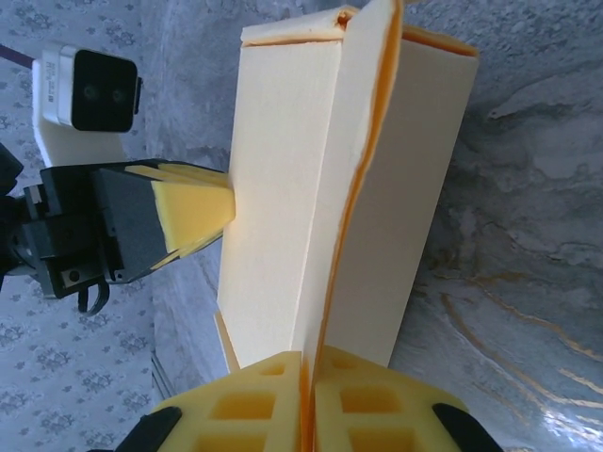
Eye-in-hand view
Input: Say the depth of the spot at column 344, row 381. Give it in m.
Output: Approximately 0.072 meters.
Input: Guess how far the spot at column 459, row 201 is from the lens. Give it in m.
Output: Approximately 0.120 meters.
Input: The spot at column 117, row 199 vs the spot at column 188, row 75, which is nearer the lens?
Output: The spot at column 117, row 199.
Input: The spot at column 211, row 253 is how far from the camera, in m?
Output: Approximately 0.352 meters.
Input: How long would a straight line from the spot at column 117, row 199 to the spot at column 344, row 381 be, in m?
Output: Approximately 0.150 meters.
